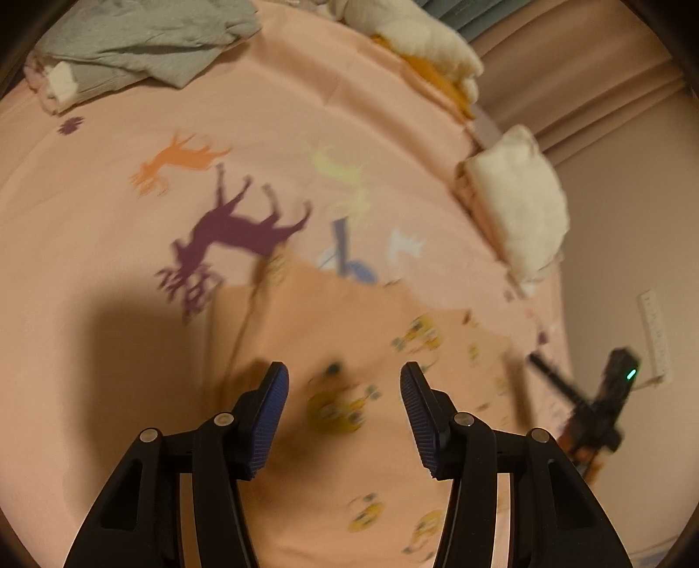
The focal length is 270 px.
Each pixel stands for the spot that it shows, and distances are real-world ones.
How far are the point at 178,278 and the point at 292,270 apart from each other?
0.071 m

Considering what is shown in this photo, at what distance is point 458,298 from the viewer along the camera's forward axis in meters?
0.302

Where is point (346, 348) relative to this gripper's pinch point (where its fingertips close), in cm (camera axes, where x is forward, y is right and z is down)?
(3.8, -0.1, -0.4)

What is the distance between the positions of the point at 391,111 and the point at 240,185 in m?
0.268

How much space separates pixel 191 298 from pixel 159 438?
3.54 inches

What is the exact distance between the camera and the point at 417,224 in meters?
0.304

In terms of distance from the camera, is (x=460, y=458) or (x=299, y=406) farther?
(x=299, y=406)

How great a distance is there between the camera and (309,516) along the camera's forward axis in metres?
0.106

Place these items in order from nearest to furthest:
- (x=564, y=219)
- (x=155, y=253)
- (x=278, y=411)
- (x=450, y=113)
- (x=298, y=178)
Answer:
(x=278, y=411), (x=155, y=253), (x=298, y=178), (x=450, y=113), (x=564, y=219)

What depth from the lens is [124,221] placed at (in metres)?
0.117

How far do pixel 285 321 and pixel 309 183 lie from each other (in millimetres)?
133

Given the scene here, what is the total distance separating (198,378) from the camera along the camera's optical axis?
0.122m

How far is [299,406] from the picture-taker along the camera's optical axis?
0.446 ft

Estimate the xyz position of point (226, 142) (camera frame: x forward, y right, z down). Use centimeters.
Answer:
(18.2, -10.3, -13.2)

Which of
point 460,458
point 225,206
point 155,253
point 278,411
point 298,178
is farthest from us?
point 298,178

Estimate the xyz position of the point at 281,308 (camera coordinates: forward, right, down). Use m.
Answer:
(0.153, -0.039, 0.005)

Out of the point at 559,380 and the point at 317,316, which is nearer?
the point at 317,316

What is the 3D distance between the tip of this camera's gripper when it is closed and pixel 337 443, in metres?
0.046

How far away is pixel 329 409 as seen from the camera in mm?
143

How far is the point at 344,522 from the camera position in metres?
0.113

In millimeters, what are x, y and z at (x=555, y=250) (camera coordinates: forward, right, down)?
(428, 425, -101)

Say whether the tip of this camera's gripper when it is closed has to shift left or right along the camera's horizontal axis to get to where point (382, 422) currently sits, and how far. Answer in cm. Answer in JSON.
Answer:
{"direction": "right", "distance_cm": 2.1}

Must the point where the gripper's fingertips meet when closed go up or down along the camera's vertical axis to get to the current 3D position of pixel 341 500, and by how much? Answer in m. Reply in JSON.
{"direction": "down", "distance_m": 0.075}

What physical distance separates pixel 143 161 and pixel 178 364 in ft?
0.481

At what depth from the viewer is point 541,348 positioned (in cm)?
47.2

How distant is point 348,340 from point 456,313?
0.530 ft

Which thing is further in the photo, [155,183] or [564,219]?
[564,219]
